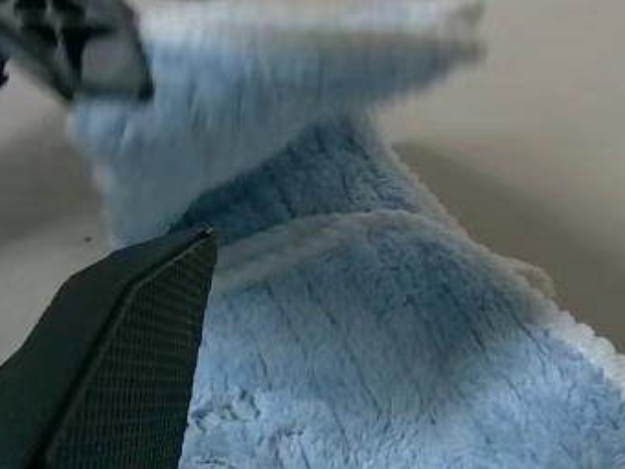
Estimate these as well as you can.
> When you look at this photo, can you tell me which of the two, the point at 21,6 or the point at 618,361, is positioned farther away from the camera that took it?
The point at 21,6
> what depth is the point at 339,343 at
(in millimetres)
About 205 millimetres
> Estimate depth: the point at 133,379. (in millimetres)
About 76 millimetres
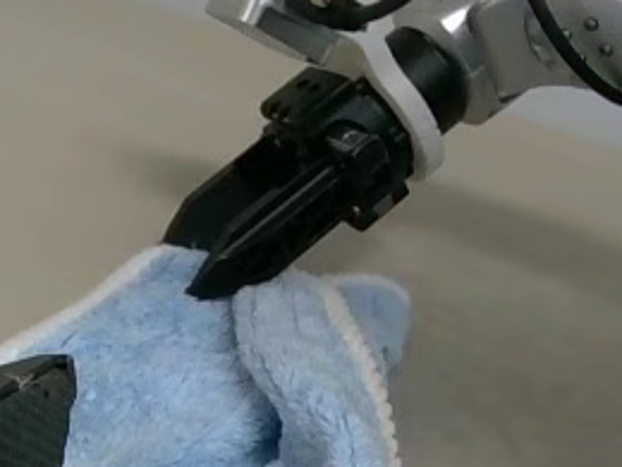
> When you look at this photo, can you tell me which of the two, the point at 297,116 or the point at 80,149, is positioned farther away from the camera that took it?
The point at 80,149
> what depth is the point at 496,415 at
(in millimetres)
About 308 millimetres
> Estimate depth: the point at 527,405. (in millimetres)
About 317 millimetres
